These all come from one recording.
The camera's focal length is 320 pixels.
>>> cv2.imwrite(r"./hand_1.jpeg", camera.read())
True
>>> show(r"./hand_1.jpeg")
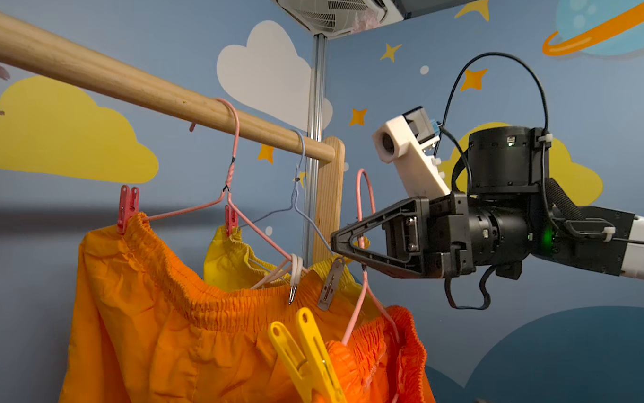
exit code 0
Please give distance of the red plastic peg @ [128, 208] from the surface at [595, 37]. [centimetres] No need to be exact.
That's roughly 83 centimeters.
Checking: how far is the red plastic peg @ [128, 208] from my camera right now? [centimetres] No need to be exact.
Depth: 39 centimeters.
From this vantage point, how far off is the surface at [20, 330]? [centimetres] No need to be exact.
Estimated at 44 centimeters.
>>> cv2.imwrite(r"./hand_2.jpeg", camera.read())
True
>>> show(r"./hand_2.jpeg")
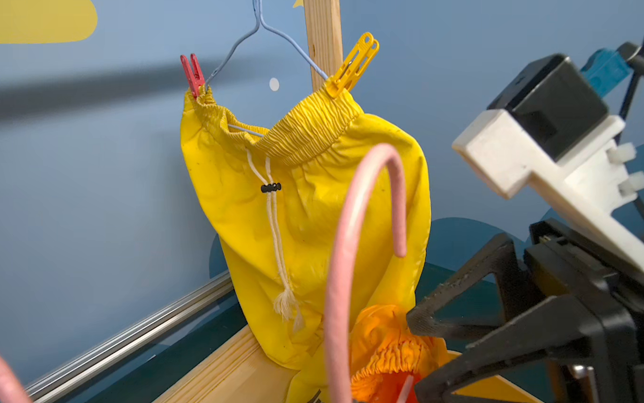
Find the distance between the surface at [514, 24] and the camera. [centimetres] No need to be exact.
About 52 centimeters.
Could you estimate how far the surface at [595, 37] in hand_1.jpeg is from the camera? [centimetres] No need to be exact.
Around 60 centimeters.
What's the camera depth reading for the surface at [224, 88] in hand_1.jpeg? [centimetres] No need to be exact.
About 68 centimeters.
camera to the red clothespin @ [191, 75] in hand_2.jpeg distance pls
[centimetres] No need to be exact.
42 centimeters from the camera.
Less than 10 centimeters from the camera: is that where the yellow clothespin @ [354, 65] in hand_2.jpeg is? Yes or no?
no
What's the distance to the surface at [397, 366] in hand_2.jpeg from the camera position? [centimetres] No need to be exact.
20 centimeters.
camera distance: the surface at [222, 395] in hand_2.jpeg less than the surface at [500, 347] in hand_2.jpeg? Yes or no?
no
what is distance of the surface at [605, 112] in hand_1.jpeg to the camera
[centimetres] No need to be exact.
The surface at [605, 112] in hand_1.jpeg sits about 59 centimeters away.
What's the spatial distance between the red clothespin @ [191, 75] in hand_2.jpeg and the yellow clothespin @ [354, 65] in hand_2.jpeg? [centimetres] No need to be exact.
~24 centimeters
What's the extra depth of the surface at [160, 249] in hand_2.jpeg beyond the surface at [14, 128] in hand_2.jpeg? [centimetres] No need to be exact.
15 centimeters farther.
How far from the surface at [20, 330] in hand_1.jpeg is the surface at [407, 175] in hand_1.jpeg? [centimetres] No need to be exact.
roughly 54 centimeters
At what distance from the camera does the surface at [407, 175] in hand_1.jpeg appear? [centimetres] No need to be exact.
Approximately 31 centimeters.
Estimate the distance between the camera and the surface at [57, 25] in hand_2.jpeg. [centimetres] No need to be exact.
The surface at [57, 25] in hand_2.jpeg sits about 44 centimeters away.
